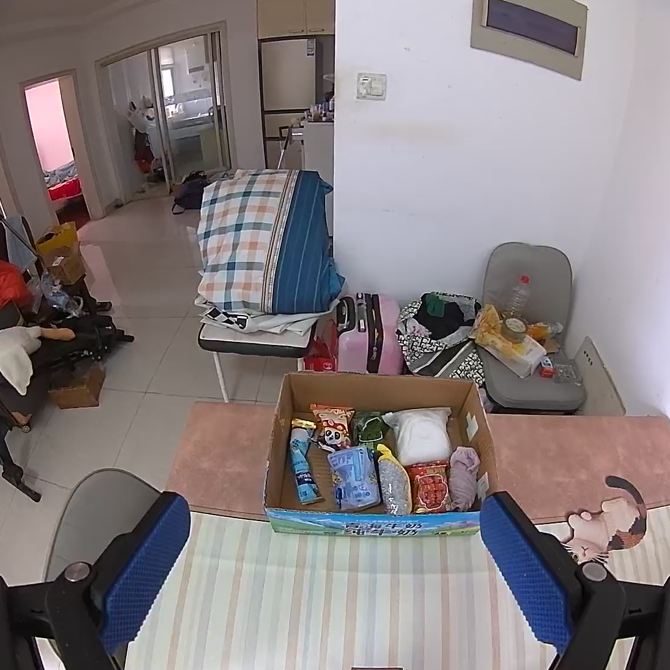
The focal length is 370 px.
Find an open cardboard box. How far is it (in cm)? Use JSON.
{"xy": [286, 401], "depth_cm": 62.8}
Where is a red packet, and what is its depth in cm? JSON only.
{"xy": [429, 490], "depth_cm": 54.6}
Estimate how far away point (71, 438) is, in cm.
145.3
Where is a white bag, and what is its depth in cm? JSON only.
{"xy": [420, 439], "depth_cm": 58.7}
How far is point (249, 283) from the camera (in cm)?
121.0
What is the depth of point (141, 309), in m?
2.12
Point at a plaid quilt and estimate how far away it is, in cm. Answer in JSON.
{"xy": [265, 252], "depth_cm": 118.3}
